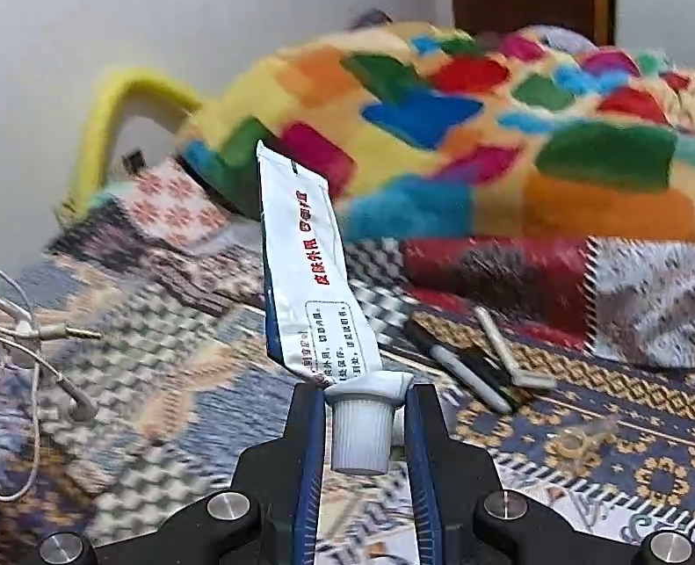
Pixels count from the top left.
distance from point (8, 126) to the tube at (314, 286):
131.9 centimetres
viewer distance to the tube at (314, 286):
13.8 centimetres
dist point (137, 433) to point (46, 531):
12.5 centimetres
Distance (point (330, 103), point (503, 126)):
26.3 centimetres
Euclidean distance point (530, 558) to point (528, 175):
52.3 centimetres
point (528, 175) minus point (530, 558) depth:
47.3 centimetres
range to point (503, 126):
71.2 centimetres
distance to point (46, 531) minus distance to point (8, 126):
-72.5 centimetres
